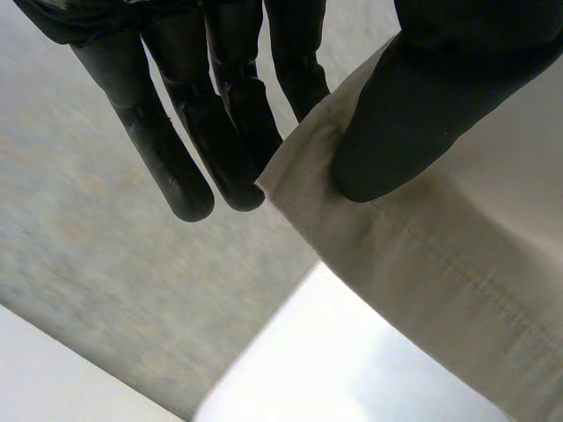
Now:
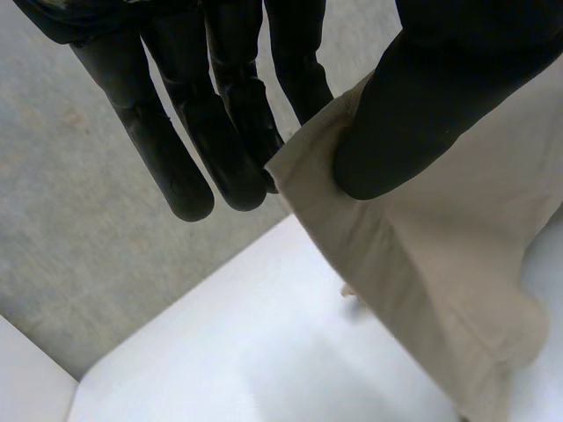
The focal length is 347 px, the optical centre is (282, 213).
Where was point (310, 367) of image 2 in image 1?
[438, 393]
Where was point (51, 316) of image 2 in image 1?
[151, 365]
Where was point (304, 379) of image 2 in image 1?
[435, 407]
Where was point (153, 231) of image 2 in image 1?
[226, 265]
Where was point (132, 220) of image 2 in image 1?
[204, 258]
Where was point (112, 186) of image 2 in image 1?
[178, 231]
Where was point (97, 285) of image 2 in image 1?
[185, 328]
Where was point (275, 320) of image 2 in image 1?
[378, 339]
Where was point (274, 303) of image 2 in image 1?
[371, 320]
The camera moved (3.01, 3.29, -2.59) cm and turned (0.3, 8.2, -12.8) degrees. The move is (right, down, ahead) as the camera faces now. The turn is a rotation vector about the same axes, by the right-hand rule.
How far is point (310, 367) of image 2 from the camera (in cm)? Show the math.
In image 1: (438, 393)
Lens distortion: small
With the camera's turn undone = (438, 393) rotated by (-0.3, -8.2, 12.8) degrees = (341, 411)
Shift in y = 411 - 367 = 44 px
Pixels from centre = 411 - 213 = 198 px
Depth = (focal length × move down - pixels from centre × move ahead) / shift = (347 × 3.29 - 198 × (-2.59)) / 44 = (1141.63 - (-512.82)) / 44 = 1654.45 / 44 = 37.6 cm
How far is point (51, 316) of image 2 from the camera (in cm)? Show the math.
In image 1: (151, 365)
Lens distortion: small
With the camera's turn undone = (151, 365) rotated by (-0.3, -8.2, 12.8) degrees = (56, 338)
Shift in y = 338 - 316 = 22 px
Pixels from centre = 338 - 213 = 125 px
Depth = (focal length × move down - pixels from centre × move ahead) / shift = (347 × 3.29 - 125 × (-2.59)) / 22 = (1141.63 - (-323.75)) / 22 = 1465.38 / 22 = 66.6 cm
